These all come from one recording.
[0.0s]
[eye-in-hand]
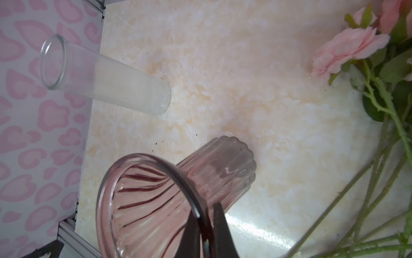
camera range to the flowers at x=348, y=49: 179 mm
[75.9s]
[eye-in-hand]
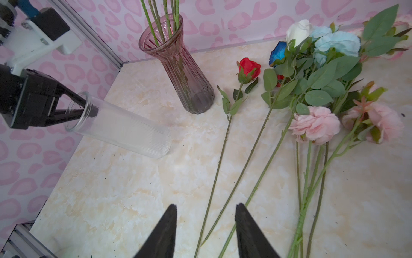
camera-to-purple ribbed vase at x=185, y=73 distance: 323 mm
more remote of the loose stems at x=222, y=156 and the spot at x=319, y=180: The loose stems at x=222, y=156
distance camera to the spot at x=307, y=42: 322 mm
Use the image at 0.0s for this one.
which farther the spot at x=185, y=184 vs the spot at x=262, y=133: The spot at x=262, y=133
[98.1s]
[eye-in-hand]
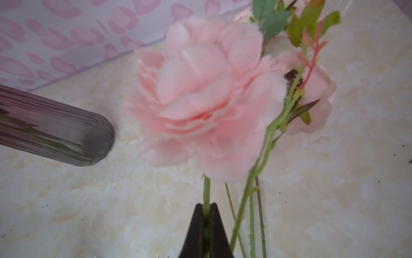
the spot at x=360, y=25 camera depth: 254 mm
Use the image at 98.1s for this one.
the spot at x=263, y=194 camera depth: 209 mm
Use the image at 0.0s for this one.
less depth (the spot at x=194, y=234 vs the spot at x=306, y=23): The spot at x=194, y=234
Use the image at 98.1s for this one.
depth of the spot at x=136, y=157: 281 mm
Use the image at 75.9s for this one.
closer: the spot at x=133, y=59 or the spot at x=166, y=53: The spot at x=166, y=53
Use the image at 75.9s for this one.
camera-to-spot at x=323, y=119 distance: 257 mm
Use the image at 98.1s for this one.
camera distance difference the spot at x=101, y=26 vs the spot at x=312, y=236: 169 mm
